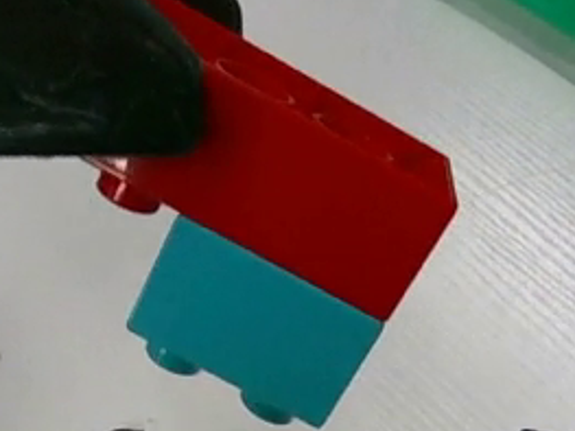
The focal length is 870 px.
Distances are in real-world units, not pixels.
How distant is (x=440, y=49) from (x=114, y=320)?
0.207 m

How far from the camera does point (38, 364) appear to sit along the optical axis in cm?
44.0

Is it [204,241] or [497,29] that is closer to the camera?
[204,241]

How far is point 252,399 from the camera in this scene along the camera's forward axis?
123 mm

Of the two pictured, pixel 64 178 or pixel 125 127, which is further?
pixel 64 178

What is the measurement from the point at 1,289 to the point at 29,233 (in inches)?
1.34

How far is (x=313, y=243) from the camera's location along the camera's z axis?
0.115m

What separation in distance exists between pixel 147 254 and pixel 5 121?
0.336 metres

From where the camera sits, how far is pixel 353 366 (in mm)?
120

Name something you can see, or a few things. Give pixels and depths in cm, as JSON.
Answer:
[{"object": "cyan brick", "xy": [248, 333], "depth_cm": 12.0}]

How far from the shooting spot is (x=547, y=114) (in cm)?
39.0

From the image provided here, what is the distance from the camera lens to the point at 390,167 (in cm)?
11.2

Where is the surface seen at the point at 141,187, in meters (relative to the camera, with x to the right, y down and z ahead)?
(-0.019, -0.003, 0.116)

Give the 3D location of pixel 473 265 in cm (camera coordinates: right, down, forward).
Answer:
(8.1, 2.2, 37.5)

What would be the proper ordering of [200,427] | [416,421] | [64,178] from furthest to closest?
[64,178]
[200,427]
[416,421]

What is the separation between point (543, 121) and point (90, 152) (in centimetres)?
31.4

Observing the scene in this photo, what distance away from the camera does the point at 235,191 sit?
0.115 m

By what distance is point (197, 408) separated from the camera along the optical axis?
1.305ft
